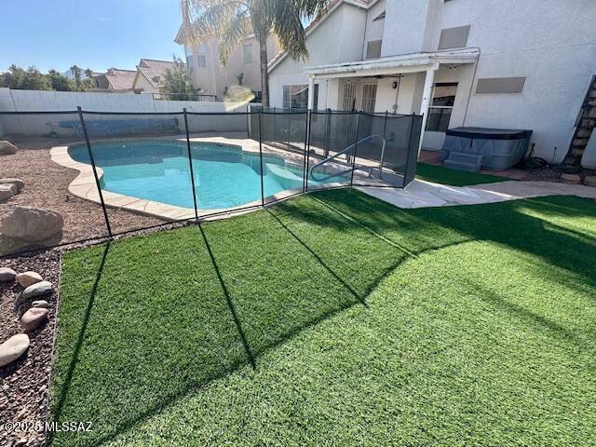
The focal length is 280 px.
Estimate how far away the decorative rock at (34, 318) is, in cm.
246.7
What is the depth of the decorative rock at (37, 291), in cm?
278.9
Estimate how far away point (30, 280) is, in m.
2.947
